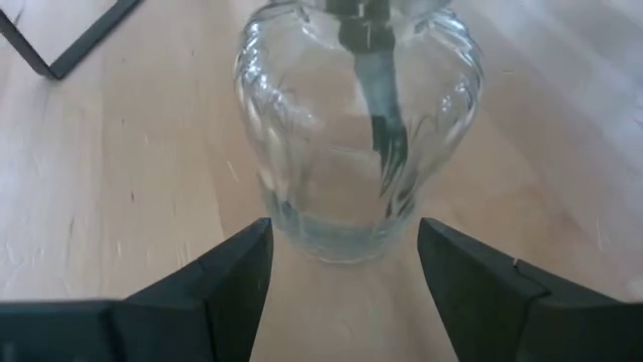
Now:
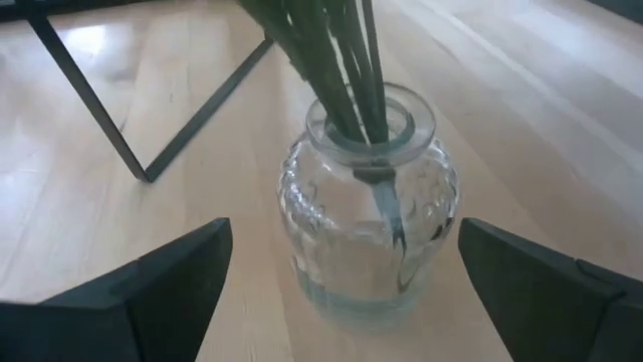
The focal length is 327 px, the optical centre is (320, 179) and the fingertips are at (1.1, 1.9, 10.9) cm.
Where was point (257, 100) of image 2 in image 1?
out of view
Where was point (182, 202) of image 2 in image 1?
[99, 102]
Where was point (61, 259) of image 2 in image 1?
out of view
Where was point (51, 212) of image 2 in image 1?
out of view
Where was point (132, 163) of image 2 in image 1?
[31, 58]
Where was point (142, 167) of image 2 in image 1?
[45, 62]
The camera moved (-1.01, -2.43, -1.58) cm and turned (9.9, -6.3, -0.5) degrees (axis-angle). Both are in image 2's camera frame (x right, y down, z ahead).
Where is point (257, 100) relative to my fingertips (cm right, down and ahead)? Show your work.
Match in image 1: out of view, so can't triangulate
Estimated depth: about 26.3 cm
Right of the camera = (x - centre x) * depth / focal length = (257 - 320) * 26.3 / 327 = -5.1 cm
Down from the camera = (y - centre y) * depth / focal length = (100 - 179) * 26.3 / 327 = -6.4 cm
Offset = (right, down, depth) - fingertips = (-5.1, -6.4, 26.3) - (1.1, 1.9, 10.9) = (-6.2, -8.3, 15.4) cm
Would the fingertips close on that exact spot? no
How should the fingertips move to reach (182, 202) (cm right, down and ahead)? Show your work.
Match in image 1: (99, 102)
Lens distortion: small
Corrected for the turn = (99, 102) rotated by (-9.9, 6.3, 0.5) degrees = (153, 161)
Shift in y = 161 - 202 = -41 px
Pixels from centre = 161 - 179 = -18 px
Depth = (focal length * move down - pixels from centre * move ahead) / shift = (327 * (-2.43) - (-18) * (-1.58)) / (-41) = (-794.61 - 28.44) / (-41) = -823.05 / (-41) = 20.1 cm
Right of the camera = (x - centre x) * depth / focal length = (182 - 320) * 20.1 / 327 = -8.5 cm
Down from the camera = (y - centre y) * depth / focal length = (202 - 179) * 20.1 / 327 = 1.4 cm
Offset = (right, down, depth) - fingertips = (-8.5, 1.4, 20.1) - (1.1, 1.9, 10.9) = (-9.6, -0.5, 9.2) cm
Would the fingertips close on that exact spot? no
